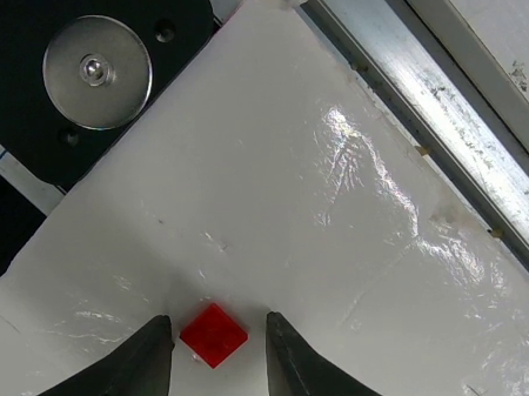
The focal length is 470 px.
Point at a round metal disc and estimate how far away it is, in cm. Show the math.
Position in the image: (95, 66)
Endpoints: (58, 33), (137, 113)
Span in the image = sqrt((137 - 58)^2 + (113 - 33)^2) = 112 px
Actual span ≈ 2.9 cm
Depth = focal length * actual span / span in the image = 470 * 2.9 / 112 = 12.2 cm
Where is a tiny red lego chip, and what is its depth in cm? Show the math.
Position in the image: (213, 334)
Endpoints: (196, 318), (231, 353)
Span in the image = sqrt((231 - 196)^2 + (353 - 318)^2) = 49 px
Actual span ≈ 1.6 cm
Depth = focal length * actual span / span in the image = 470 * 1.6 / 49 = 15.3 cm
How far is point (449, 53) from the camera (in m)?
0.156
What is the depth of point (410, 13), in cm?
15.2
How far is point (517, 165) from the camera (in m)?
0.166
